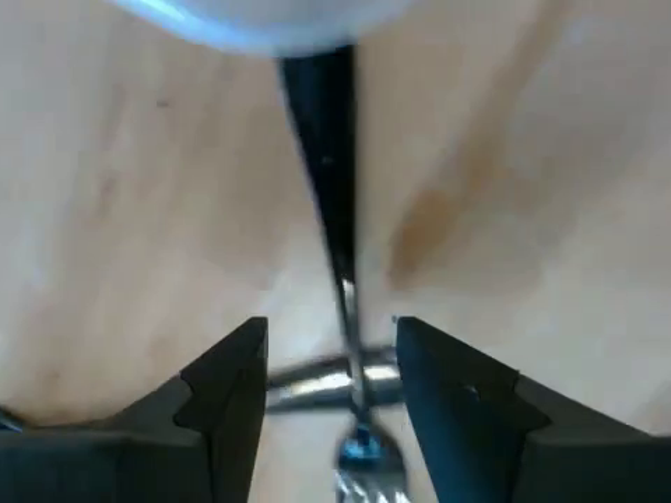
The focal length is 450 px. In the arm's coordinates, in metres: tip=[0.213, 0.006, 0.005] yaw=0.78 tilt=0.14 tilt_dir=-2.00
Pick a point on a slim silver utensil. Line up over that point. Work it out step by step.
Slim silver utensil: pixel (326, 183)
Going straight down, the gripper lands at: (339, 304)
Offset right in the image ≈ -0.004 m
Offset up in the image ≈ 0.034 m
Image right, in the arm's axes = (cos(yaw), sin(yaw)) = (cos(0.78), sin(0.78)) = (0.711, 0.703)
Image up, in the arm's axes = (-sin(yaw), cos(yaw)) = (-0.703, 0.711)
Move = offset right × image right + offset up × image up = -0.004 × (0.711, 0.703) + 0.034 × (-0.703, 0.711) = (-0.027, 0.021) m
Target = tip + move = (0.213, 0.006) + (-0.027, 0.021) = (0.186, 0.027) m
Distance to move = √((-0.027)² + 0.021²) = 0.034 m
Lined up already (within 0.02 m)? 0.034 ≥ 0.02, so no
